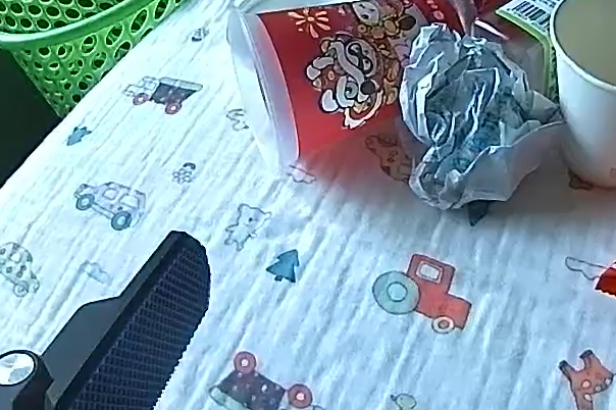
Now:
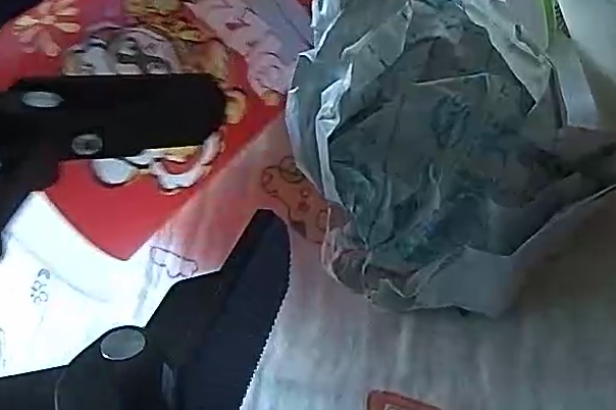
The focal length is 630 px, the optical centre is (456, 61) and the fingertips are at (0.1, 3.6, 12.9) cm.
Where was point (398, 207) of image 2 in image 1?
[456, 134]
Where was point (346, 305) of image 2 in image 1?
[408, 209]
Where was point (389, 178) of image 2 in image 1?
[452, 119]
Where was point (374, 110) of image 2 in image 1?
[446, 85]
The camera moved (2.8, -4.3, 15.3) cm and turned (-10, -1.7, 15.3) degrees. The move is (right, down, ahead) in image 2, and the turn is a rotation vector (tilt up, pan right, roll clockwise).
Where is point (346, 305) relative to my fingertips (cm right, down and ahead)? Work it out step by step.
Match in image 1: (408, 209)
Lens distortion: large, but it mostly cancels out here
With the camera's turn undone = (408, 209) rotated by (10, 1.7, -15.3) degrees = (453, 102)
Shift in y = 102 - 305 = -203 px
Pixels from centre = 102 - 61 = 41 px
Depth = (focal length · move down - pixels from centre · move ahead) / shift = (630 · (-4.3) - 41 · 15.3) / (-203) = (-2709 - 627.3) / (-203) = -3336.3 / (-203) = 16.4 cm
Right of the camera ≈ -3.1 cm
Down from the camera ≈ 6.8 cm
Offset = (right, down, depth) - fingertips = (-3.1, 6.8, 16.4) - (0.1, 3.6, 12.9) = (-3.2, 3.2, 3.5) cm
Would the fingertips close on that exact spot? no
